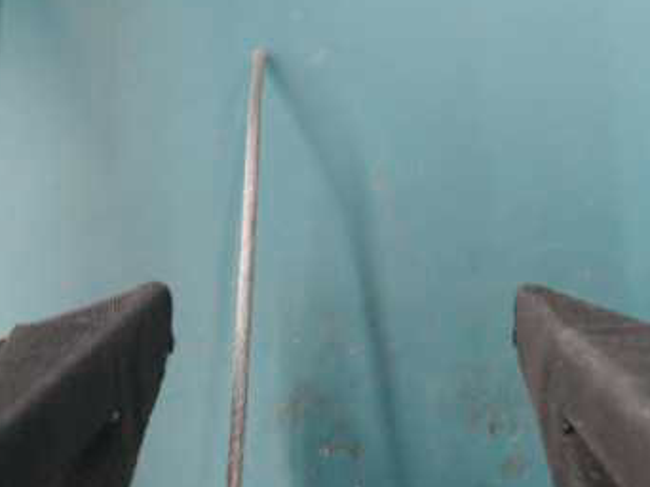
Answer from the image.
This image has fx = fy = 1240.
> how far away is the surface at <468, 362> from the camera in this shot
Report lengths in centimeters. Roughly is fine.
about 20 centimeters
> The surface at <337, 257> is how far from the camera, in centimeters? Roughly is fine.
about 20 centimeters
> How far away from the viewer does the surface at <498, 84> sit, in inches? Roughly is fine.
about 8 inches
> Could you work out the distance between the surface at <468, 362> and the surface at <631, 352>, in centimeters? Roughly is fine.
about 8 centimeters
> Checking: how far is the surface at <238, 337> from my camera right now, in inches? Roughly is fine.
about 8 inches
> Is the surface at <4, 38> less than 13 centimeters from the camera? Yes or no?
no
